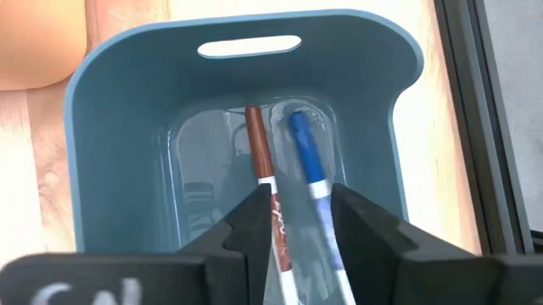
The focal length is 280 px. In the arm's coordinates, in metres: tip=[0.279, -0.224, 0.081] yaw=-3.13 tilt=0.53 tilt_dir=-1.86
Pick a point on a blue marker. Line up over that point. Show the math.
Blue marker: pixel (303, 153)
Spot straight below the gripper: (268, 194)
Gap right in the image ≈ 0.020 m
Gap up in the image ≈ 0.026 m
Image right, in the arm's axes = (cos(yaw), sin(yaw)) = (cos(-3.13), sin(-3.13)) = (-1.000, -0.012)
Image up, in the arm's axes = (-sin(yaw), cos(yaw)) = (0.012, -1.000)
Move = gap right · image right + gap up · image up = 0.020 · (-1.000, -0.012) + 0.026 · (0.012, -1.000) = (-0.020, -0.026) m
Goal = tip + move = (0.279, -0.224) + (-0.020, -0.026) = (0.259, -0.250) m
Distance to move = √((-0.020)² + (-0.026)²) = 0.033 m
Lined up to begin with (within 0.02 m)? 0.033 ≥ 0.02, so no
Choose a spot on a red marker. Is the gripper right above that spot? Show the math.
Red marker: pixel (260, 153)
Spot straight below the gripper: (268, 194)
Gap right in the image ≈ -0.007 m
Gap up in the image ≈ 0.025 m
Image right, in the arm's axes = (cos(yaw), sin(yaw)) = (cos(-3.13), sin(-3.13)) = (-1.000, -0.012)
Image up, in the arm's axes = (-sin(yaw), cos(yaw)) = (0.012, -1.000)
Move = gap right · image right + gap up · image up = -0.007 · (-1.000, -0.012) + 0.025 · (0.012, -1.000) = (0.007, -0.025) m
Goal = tip + move = (0.279, -0.224) + (0.007, -0.025) = (0.286, -0.249) m
Distance to move = √(0.007² + (-0.025)²) = 0.026 m
Lined up (within 0.02 m)? 0.026 ≥ 0.02, so no
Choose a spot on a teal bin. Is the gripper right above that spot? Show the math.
Teal bin: pixel (246, 25)
Spot straight below the gripper: (268, 194)
Gap right in the image ≈ -0.021 m
Gap up in the image ≈ 0.064 m
Image right, in the arm's axes = (cos(yaw), sin(yaw)) = (cos(-3.13), sin(-3.13)) = (-1.000, -0.012)
Image up, in the arm's axes = (-sin(yaw), cos(yaw)) = (0.012, -1.000)
Move = gap right · image right + gap up · image up = -0.021 · (-1.000, -0.012) + 0.064 · (0.012, -1.000) = (0.022, -0.064) m
Goal = tip + move = (0.279, -0.224) + (0.022, -0.064) = (0.301, -0.288) m
Distance to move = √(0.022² + (-0.064)²) = 0.068 m
Lined up (within 0.02 m)? 0.068 ≥ 0.02, so no
